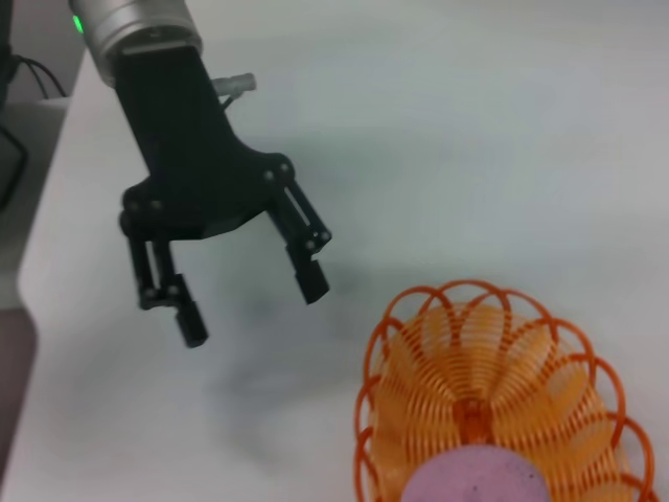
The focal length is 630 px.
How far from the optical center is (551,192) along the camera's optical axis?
1.454ft

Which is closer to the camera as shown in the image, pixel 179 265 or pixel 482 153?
pixel 179 265

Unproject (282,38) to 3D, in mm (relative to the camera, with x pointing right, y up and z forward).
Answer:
(-54, 200, 594)

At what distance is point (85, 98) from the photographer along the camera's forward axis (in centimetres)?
53.8

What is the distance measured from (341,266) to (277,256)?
43 millimetres

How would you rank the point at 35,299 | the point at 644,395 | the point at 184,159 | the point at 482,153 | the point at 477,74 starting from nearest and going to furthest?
the point at 184,159
the point at 644,395
the point at 35,299
the point at 482,153
the point at 477,74

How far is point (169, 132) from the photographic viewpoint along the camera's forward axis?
301 mm

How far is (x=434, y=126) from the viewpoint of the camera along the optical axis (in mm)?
499

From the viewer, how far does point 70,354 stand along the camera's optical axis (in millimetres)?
368

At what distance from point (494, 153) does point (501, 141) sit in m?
0.014

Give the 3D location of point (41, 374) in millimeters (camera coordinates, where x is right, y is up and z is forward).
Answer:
(-168, -68, 359)

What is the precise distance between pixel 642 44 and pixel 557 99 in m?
0.120

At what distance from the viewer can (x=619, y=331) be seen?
0.366m

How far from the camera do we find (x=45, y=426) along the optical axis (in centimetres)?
33.8

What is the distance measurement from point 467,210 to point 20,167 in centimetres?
60.7

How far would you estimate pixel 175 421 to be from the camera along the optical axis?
337 millimetres

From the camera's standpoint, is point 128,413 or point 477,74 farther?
point 477,74

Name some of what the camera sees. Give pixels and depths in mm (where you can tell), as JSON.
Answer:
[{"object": "peach", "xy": [470, 484]}, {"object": "basket", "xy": [491, 388], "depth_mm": 330}]
